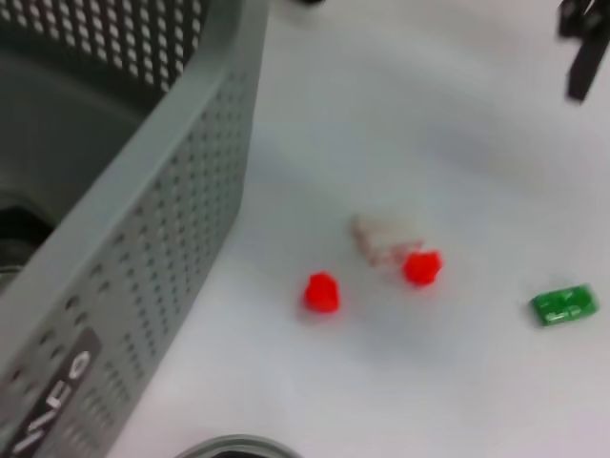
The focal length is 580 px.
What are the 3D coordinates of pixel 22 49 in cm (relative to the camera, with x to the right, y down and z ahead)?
(-15.3, -10.2, 32.5)

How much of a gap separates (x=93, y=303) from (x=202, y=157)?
6.1 centimetres

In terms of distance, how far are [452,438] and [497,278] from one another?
0.092 m

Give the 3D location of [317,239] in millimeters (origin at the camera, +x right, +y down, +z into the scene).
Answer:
(10, 3, 313)

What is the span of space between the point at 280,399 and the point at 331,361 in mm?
31

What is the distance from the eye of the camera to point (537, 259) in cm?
32.7

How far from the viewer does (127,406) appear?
0.236 meters

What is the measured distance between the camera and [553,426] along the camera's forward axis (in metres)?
0.280

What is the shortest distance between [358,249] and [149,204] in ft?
0.557

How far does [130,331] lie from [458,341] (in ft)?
0.561

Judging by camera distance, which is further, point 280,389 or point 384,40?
point 384,40

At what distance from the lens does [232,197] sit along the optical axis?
0.261 metres

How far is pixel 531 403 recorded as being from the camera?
0.284 meters

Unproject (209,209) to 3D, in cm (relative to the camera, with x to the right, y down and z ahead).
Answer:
(-3.5, -0.9, 22.8)

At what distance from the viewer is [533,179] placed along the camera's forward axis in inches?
14.05

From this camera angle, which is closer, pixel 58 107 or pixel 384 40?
pixel 58 107

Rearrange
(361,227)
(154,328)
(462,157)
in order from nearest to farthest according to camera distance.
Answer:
(154,328)
(361,227)
(462,157)

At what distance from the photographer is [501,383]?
11.30 inches

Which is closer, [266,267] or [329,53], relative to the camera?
[266,267]

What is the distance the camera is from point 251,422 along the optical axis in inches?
10.26

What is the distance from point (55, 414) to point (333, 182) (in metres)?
0.206

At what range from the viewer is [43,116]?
1.047 ft

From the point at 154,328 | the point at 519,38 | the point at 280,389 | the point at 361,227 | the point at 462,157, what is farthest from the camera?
the point at 519,38
